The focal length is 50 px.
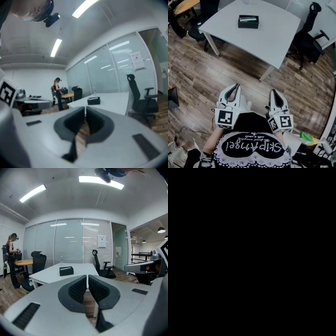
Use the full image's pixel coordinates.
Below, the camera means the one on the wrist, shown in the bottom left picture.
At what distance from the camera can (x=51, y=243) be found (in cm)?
170.0

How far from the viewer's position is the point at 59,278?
0.573 m

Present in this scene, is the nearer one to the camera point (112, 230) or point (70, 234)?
point (70, 234)

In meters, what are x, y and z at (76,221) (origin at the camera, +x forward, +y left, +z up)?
(1.719, 0.293, 1.167)

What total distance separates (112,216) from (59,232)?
234.2 centimetres

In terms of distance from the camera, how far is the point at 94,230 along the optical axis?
67.61 inches

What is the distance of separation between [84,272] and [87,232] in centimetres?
142.9

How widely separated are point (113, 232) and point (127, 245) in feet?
2.939

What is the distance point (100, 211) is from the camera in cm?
172.7

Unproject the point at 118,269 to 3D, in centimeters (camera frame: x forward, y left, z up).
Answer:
(211.2, -175.8, -92.4)

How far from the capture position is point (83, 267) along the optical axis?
1014 millimetres

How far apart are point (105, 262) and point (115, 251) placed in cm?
86.1

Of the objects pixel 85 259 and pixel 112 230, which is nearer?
pixel 85 259

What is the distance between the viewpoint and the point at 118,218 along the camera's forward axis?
1.726 meters

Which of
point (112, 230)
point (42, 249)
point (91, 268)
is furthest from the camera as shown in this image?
point (112, 230)

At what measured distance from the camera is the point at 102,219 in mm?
1704

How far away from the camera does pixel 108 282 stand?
7.0 centimetres
